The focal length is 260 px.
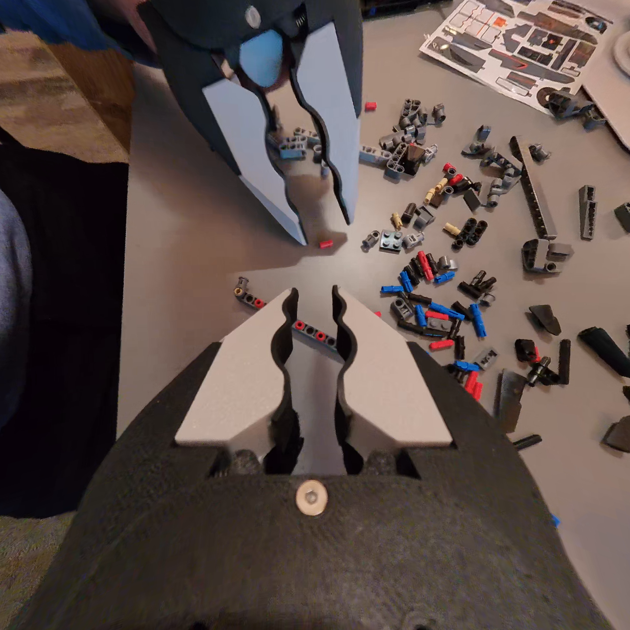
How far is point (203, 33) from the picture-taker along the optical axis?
0.383 ft

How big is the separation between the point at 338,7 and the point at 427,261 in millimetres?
147

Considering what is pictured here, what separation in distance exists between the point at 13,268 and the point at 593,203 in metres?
0.487

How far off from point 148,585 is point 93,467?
1.044 feet

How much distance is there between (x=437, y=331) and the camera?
7.15 inches

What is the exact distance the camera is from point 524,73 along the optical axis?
259mm

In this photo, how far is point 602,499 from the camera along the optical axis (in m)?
0.158

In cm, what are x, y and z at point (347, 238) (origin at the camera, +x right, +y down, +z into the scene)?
(2.6, -6.0, 20.8)

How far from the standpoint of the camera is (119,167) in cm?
35.0

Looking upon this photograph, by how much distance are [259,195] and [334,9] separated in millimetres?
91

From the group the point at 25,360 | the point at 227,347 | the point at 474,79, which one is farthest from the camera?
the point at 474,79

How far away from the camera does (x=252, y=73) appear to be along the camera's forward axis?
0.458 ft

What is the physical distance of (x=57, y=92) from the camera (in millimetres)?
1282

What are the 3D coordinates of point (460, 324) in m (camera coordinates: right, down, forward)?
(0.102, 0.007, 0.185)

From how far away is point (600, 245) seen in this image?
0.207 m

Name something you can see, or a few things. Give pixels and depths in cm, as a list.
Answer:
- red pin (325, 244): 20.0 cm
- beam (312, 333): 18.1 cm
- printed sheet (511, 41): 27.3 cm

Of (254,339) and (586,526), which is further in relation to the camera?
(586,526)

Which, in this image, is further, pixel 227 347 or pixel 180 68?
pixel 180 68
